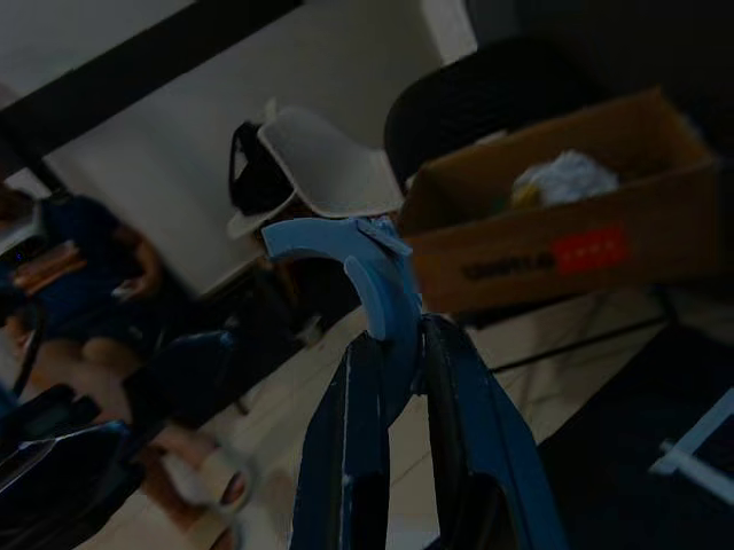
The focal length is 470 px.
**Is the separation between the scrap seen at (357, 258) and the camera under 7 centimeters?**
No.

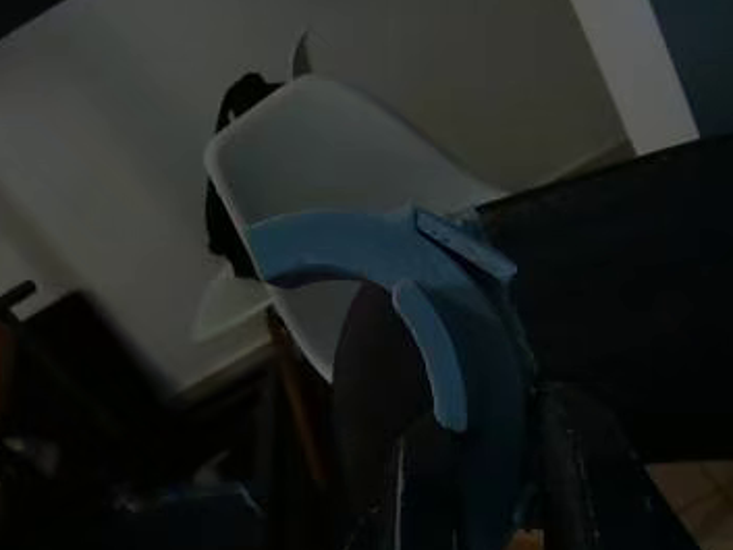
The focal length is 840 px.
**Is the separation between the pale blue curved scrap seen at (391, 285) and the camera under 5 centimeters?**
No.

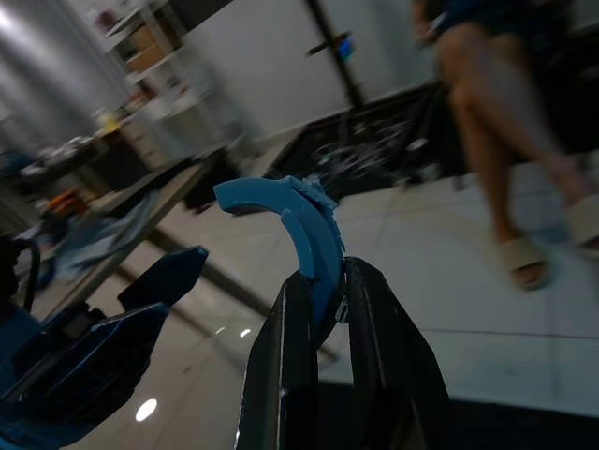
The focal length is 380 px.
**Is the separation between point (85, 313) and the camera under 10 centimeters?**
No.

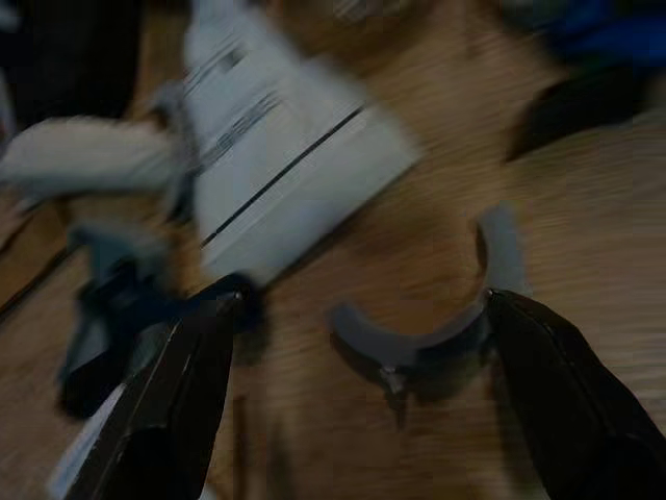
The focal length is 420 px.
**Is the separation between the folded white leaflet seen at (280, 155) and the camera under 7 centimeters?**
No.

